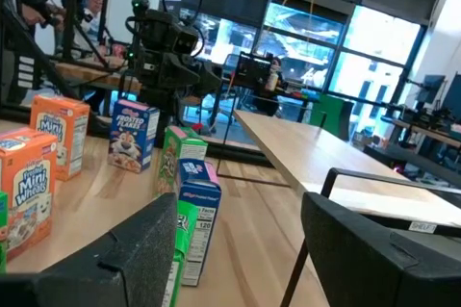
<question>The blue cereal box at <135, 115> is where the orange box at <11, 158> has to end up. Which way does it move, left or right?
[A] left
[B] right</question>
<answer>B</answer>
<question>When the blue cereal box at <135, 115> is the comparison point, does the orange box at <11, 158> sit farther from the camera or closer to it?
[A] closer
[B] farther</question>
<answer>A</answer>
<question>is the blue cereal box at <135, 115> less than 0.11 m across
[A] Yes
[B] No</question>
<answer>A</answer>
